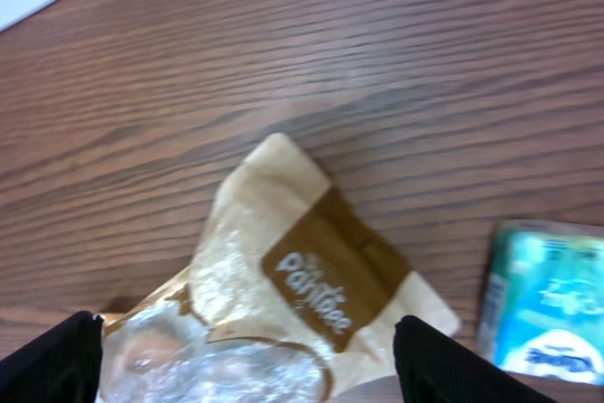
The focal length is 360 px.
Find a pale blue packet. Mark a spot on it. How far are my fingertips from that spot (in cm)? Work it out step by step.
Where the fingertips would meet: at (255, 333), depth ≈ 9.5 cm
Pale blue packet: at (548, 319), depth ≈ 16.6 cm
Ahead = object depth - fingertip depth = 16.6 - 9.5 = 7.1 cm
Right of the fingertips ≈ 13.6 cm
Down from the fingertips ≈ 2.1 cm
Distance = √(ahead² + right² + down²) = √(7.1² + 13.6² + 2.1²) = 15.5 cm
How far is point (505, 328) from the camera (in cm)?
17.3
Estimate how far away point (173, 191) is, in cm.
22.7
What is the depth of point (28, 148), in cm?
24.2
